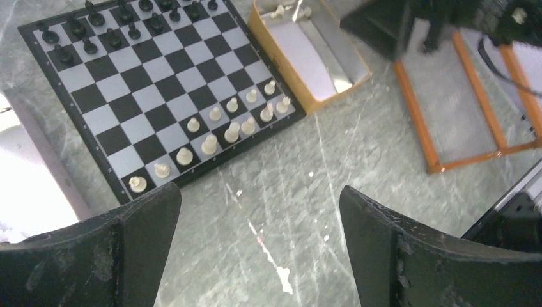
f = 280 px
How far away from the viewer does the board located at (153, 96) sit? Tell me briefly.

Looks like 370 millimeters.

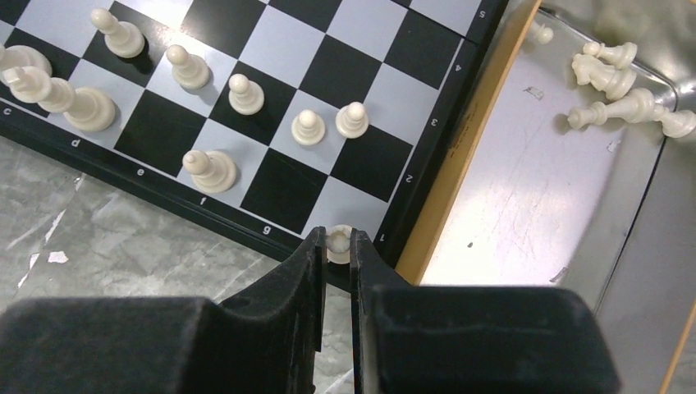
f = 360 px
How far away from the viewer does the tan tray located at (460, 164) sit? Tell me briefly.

Looks like 151 millimeters.

